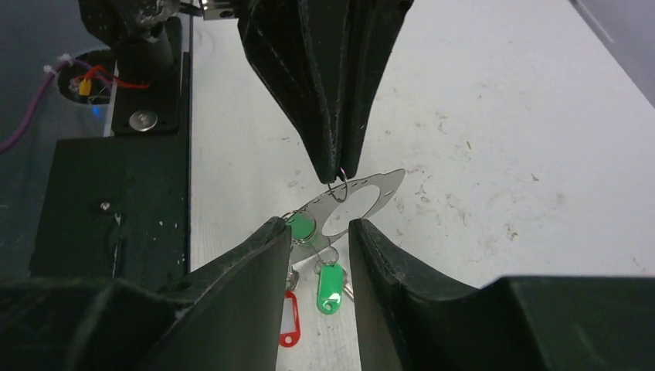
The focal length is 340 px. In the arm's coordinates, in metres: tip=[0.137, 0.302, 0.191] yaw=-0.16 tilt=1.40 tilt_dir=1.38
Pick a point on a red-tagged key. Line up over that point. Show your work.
Red-tagged key: at (290, 325)
Where the gripper would land: (295, 307)
Offset right in the image ≈ -0.004 m
Offset up in the image ≈ -0.016 m
Image right, in the arm's axes = (cos(yaw), sin(yaw)) = (cos(-0.16), sin(-0.16)) = (0.987, -0.159)
Image up, in the arm's axes = (-sin(yaw), cos(yaw)) = (0.159, 0.987)
Move = offset right × image right + offset up × image up = -0.004 × (0.987, -0.159) + (-0.016) × (0.159, 0.987) = (-0.006, -0.015) m
New position = tip + move = (0.137, 0.302) + (-0.006, -0.015) = (0.131, 0.287) m
Length of the move = √((-0.006)² + (-0.015)²) = 0.016 m
Lined up to begin with (within 0.02 m)? 0.016 < 0.02, so yes
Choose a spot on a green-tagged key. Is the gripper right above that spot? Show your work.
Green-tagged key: at (330, 287)
Where the gripper would land: (295, 307)
Offset right in the image ≈ 0.030 m
Offset up in the image ≈ 0.014 m
Image right, in the arm's axes = (cos(yaw), sin(yaw)) = (cos(-0.16), sin(-0.16)) = (0.987, -0.159)
Image up, in the arm's axes = (-sin(yaw), cos(yaw)) = (0.159, 0.987)
Move = offset right × image right + offset up × image up = 0.030 × (0.987, -0.159) + 0.014 × (0.159, 0.987) = (0.032, 0.009) m
New position = tip + move = (0.137, 0.302) + (0.032, 0.009) = (0.169, 0.311) m
Length of the move = √(0.032² + 0.009²) = 0.033 m
Lined up (within 0.02 m)? 0.033 ≥ 0.02, so no
